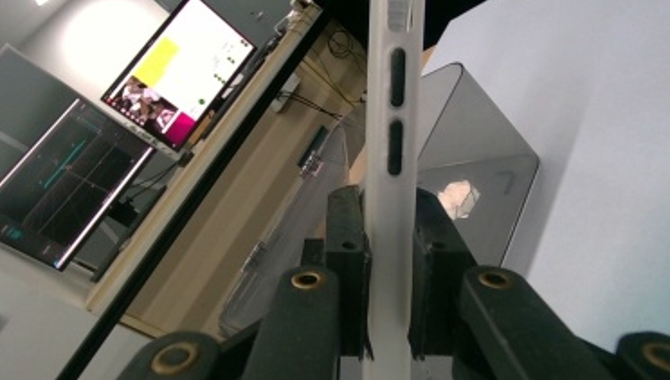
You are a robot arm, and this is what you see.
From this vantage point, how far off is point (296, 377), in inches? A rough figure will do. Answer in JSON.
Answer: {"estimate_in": 2}
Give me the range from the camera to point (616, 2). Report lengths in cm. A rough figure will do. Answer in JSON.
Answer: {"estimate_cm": 33}
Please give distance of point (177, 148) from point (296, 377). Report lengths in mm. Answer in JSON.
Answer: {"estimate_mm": 1791}
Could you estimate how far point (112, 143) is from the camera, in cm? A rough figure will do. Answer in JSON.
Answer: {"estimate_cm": 160}
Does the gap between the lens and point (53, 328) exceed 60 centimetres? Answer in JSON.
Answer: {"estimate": true}
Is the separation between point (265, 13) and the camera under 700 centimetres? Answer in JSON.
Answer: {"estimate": true}
